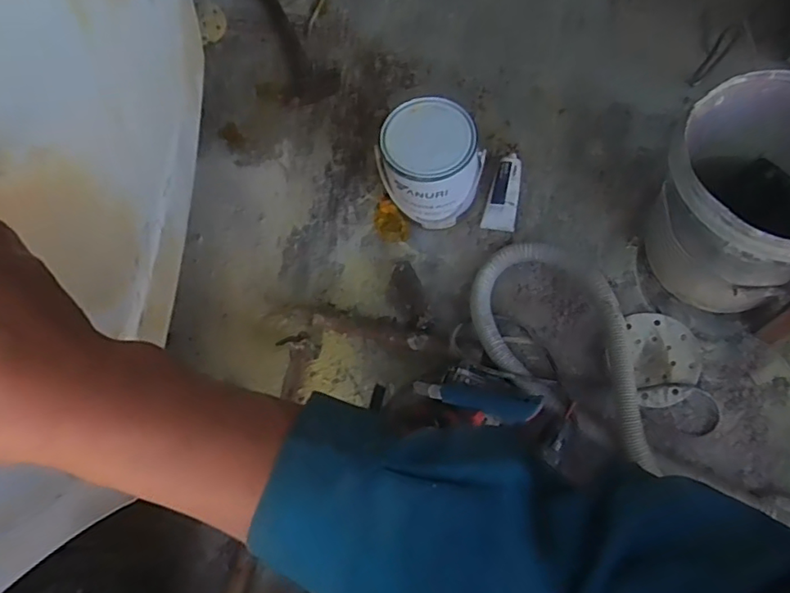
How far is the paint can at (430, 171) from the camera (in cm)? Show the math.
Edge pixels: (430, 96), (430, 229)
Physical size: about 21.7 cm
Size in pixels = 229 - 96 = 133 px
Focal length: about 570 px
Depth = focal length * physical size / size in pixels = 570 * 21.7 / 133 = 93.0 cm
